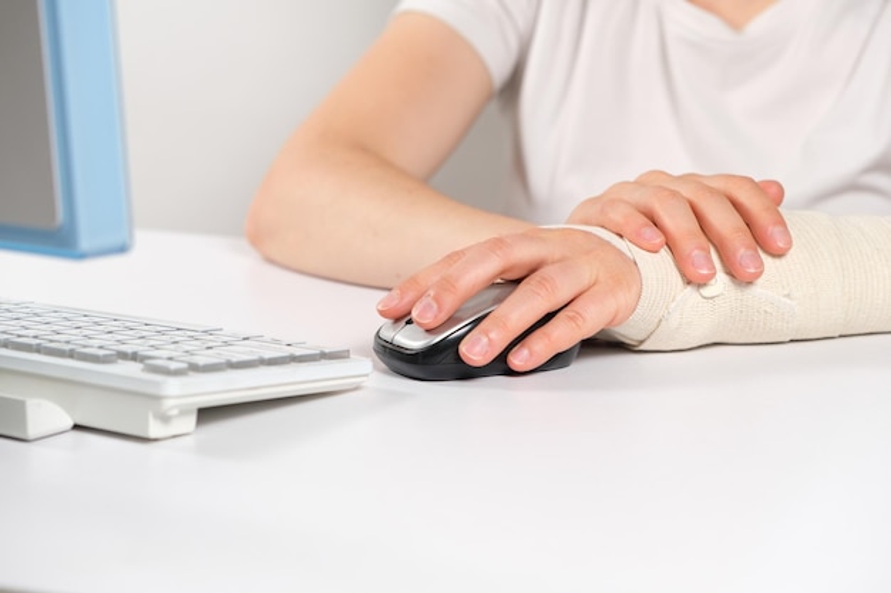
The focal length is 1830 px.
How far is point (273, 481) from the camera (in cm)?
73.9
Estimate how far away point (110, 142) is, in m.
0.717
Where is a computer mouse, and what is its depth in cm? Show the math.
Position in the image: (447, 339)
Endpoints: (375, 350), (580, 343)
Size in pixels = √((580 - 375)² + (350 - 343)²) = 205 px
Physical size ≈ 10.0 cm
Distance = focal length · physical size / size in pixels = 1830 · 10.0 / 205 = 89.3 cm
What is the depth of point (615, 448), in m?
0.791
